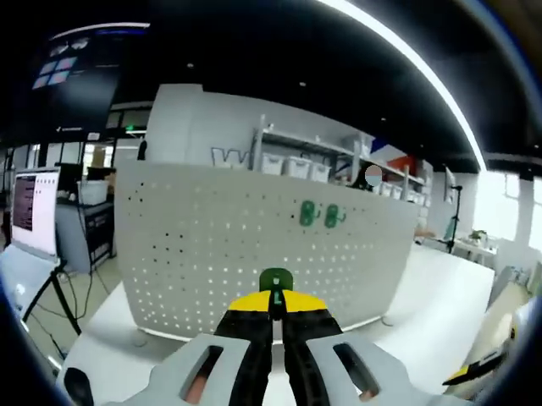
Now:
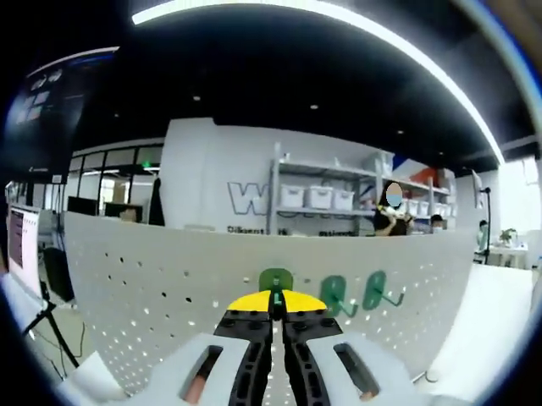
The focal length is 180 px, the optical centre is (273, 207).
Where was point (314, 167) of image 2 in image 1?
[296, 139]
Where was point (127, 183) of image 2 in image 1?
[108, 147]
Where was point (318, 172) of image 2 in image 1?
[299, 144]
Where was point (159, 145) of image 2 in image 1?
[146, 109]
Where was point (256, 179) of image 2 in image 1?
[238, 146]
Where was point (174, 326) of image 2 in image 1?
[216, 230]
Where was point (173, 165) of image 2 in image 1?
[159, 128]
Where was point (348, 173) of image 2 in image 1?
[327, 149]
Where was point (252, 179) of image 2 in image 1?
[235, 146]
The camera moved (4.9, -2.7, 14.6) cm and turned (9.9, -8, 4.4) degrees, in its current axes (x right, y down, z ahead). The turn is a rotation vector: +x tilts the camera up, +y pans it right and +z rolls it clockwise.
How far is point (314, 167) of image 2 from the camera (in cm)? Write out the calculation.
Match in image 1: (296, 139)
Lens distortion: small
With the camera's turn undone = (296, 139) rotated by (-9.9, 8, -4.4) degrees = (316, 169)
Parallax in x = 316 - 314 = 2 px, too small to triangulate
Estimated depth ≈ 220.2 cm
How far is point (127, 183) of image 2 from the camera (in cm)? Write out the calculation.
Match in image 1: (108, 147)
Lens distortion: too large to triangulate
Estimated depth ≈ 275.3 cm
